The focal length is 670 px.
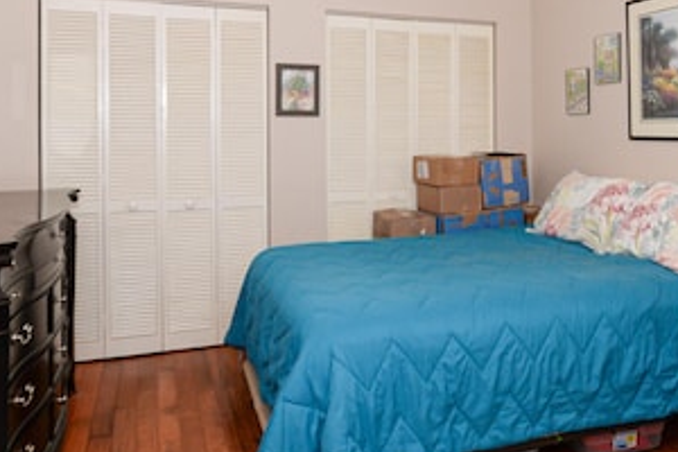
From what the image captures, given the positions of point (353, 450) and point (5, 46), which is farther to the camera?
point (5, 46)

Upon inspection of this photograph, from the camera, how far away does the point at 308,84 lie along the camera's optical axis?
4286 millimetres

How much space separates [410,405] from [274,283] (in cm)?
90

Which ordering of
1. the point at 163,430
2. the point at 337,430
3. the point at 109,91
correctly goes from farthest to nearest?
the point at 109,91 > the point at 163,430 > the point at 337,430

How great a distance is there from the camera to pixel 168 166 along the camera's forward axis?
4164 millimetres

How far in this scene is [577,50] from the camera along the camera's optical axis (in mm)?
4164

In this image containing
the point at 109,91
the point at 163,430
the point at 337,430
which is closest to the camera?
the point at 337,430

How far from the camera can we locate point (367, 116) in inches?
176

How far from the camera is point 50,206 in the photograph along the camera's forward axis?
2946 mm

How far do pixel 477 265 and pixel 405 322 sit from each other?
0.78 m

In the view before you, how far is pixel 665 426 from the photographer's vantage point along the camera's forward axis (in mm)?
2966

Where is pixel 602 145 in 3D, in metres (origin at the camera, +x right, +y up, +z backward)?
(1.67, 0.51, -4.02)

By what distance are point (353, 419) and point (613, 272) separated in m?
1.25

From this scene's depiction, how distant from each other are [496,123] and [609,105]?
0.97 m

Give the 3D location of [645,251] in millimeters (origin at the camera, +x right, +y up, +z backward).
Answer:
(1399, -117, -2930)

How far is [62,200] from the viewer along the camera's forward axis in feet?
10.4

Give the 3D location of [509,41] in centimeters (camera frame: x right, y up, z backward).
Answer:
(126, 136, -466)

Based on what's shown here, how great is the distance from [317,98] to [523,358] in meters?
2.45

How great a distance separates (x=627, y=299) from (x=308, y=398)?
127 centimetres

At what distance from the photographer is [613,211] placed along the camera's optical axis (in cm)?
324

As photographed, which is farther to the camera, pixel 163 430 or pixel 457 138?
pixel 457 138

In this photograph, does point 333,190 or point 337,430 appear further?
point 333,190

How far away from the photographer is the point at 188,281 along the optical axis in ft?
14.1
